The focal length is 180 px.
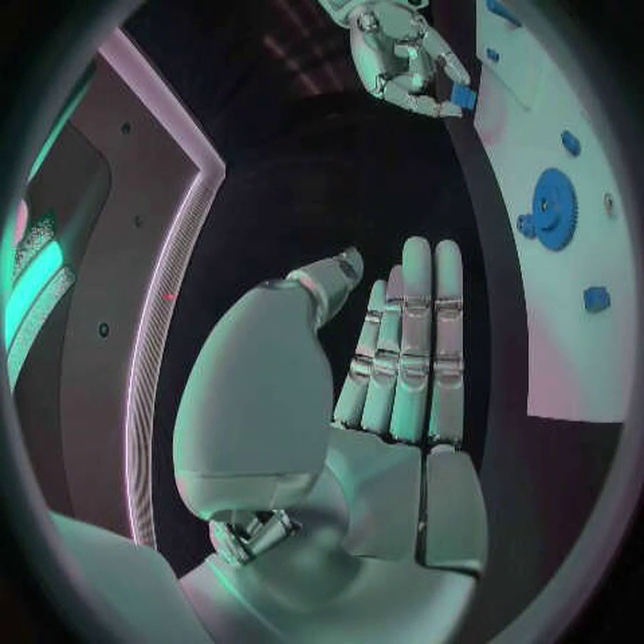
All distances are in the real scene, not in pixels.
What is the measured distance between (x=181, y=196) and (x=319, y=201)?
1.26m

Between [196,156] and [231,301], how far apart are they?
1.31 metres

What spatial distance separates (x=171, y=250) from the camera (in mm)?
1076

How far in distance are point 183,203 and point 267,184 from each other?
0.81m

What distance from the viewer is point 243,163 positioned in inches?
50.49

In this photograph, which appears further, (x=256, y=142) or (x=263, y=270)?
(x=256, y=142)

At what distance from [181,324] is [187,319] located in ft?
0.23

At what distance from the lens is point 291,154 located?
105.8 cm

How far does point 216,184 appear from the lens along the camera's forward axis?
1332mm

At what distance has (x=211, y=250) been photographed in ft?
3.60

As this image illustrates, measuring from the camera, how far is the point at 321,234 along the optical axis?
809mm

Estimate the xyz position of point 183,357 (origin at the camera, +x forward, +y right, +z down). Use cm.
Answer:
(95.0, -90.6, 18.4)

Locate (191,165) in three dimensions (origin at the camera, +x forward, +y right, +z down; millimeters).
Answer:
(1139, -1196, -1114)

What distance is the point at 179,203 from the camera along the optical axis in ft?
3.62

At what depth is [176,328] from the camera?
40.76 inches

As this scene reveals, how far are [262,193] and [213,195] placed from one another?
68.8 centimetres

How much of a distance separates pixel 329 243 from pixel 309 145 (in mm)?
734

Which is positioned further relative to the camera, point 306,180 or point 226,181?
point 226,181

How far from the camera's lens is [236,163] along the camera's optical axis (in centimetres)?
133.4

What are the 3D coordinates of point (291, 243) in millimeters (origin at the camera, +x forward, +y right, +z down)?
(863, -165, -308)
